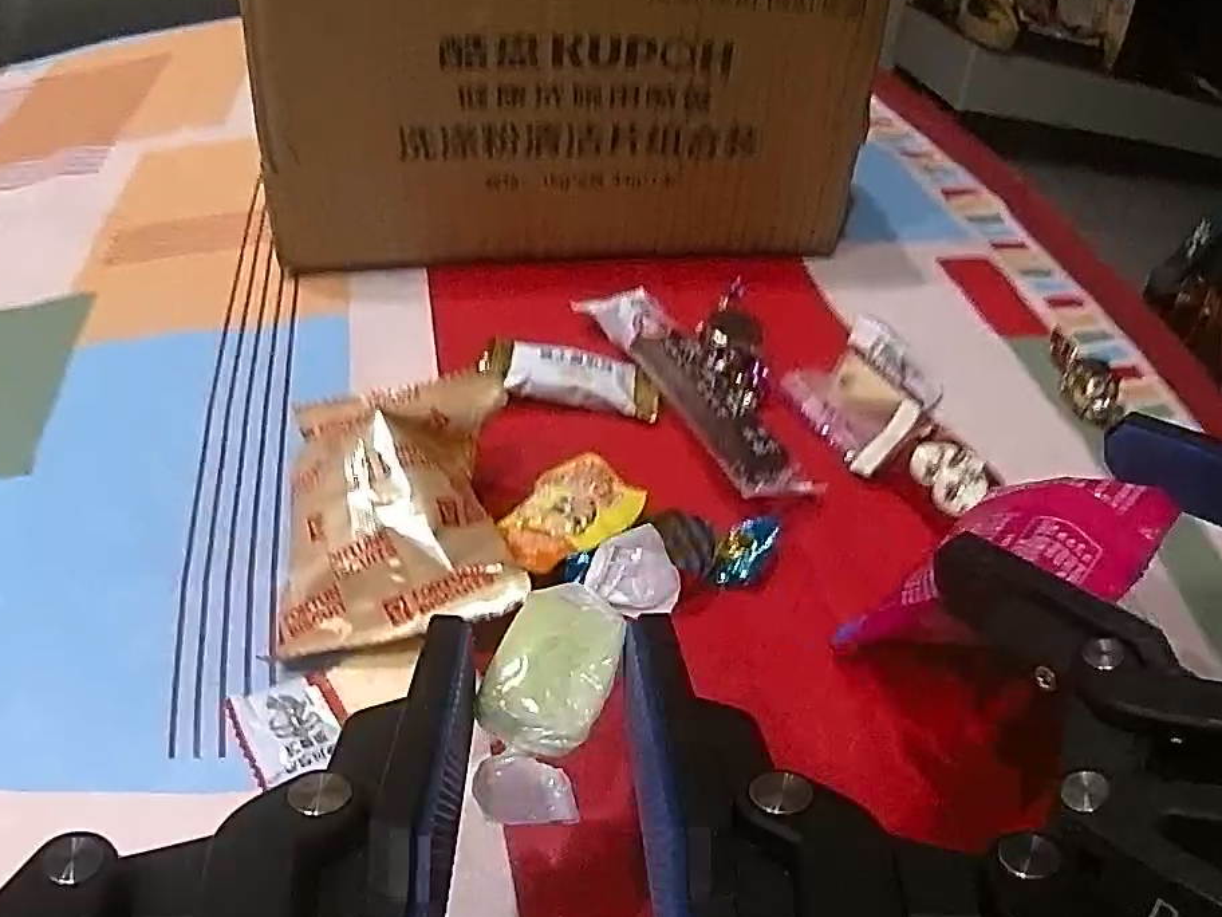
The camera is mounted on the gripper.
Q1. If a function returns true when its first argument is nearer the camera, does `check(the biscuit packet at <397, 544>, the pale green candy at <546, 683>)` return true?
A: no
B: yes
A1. A: no

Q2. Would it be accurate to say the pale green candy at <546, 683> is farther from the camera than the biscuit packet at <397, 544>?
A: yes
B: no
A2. B: no

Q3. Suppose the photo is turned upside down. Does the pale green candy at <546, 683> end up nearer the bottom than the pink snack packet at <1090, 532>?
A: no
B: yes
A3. A: no

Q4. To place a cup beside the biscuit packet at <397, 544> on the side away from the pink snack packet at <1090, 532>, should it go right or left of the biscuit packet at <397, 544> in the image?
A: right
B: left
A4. B: left

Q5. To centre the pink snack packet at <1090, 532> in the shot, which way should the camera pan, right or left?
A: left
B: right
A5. B: right

